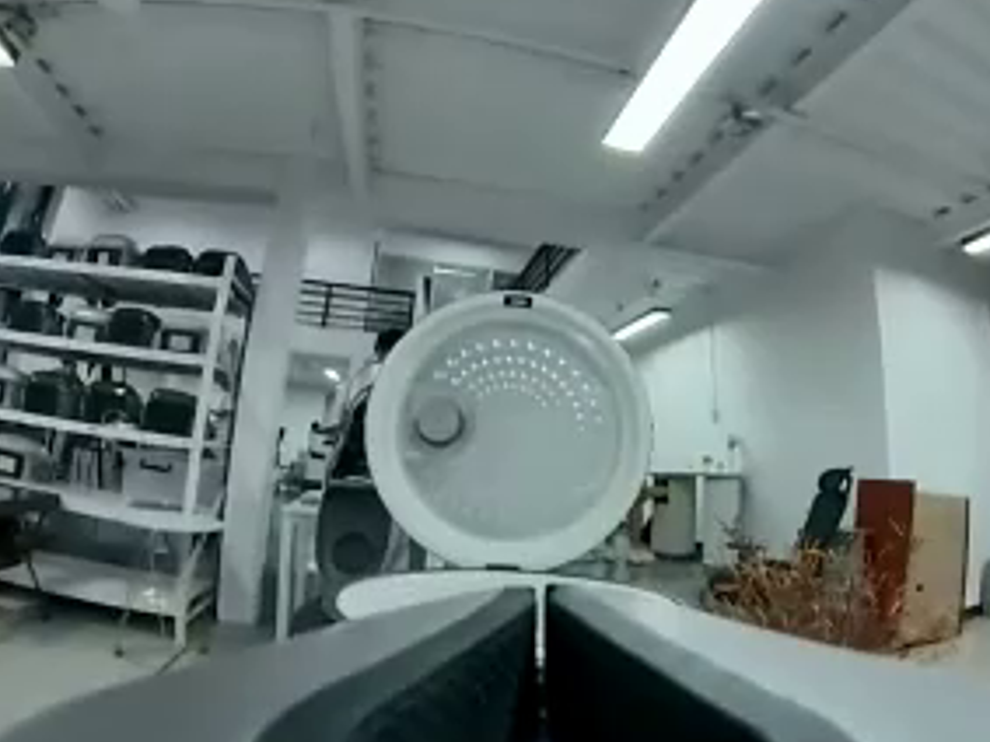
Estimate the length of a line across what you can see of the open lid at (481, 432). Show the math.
True size ~ 26.3 cm
Edges: (369, 432), (648, 432)
Size in pixels = 648 - 369 = 279 px
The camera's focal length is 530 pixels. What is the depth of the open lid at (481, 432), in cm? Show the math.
Depth = focal length * true size / size in pixels = 530 * 26.3 / 279 = 50.0 cm
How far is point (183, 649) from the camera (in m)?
2.000
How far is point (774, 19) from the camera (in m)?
1.938
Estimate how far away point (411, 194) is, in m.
3.386
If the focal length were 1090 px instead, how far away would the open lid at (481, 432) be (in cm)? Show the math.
Depth = focal length * true size / size in pixels = 1090 * 26.3 / 279 = 102.7 cm
